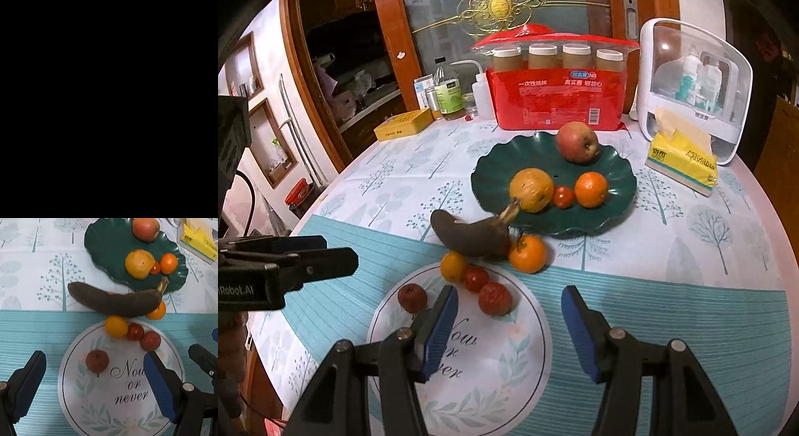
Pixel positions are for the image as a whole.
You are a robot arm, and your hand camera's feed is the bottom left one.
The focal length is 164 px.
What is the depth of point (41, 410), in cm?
18.2
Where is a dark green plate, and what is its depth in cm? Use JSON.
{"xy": [107, 243], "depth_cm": 34.2}
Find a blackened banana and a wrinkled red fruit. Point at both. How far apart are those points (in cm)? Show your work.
Blackened banana: at (115, 301), depth ≈ 23.1 cm
Wrinkled red fruit: at (97, 361), depth ≈ 20.3 cm
Gap in the image plane ≈ 8.1 cm
Depth gap = 23.1 - 20.3 = 2.8 cm
Distance = sqrt(gap in the image plane^2 + depth gap^2) = sqrt(8.1^2 + 2.8^2) = 8.6 cm
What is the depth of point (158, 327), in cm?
27.1
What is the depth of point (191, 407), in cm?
5.7
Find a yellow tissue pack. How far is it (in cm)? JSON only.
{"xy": [198, 240], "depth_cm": 37.0}
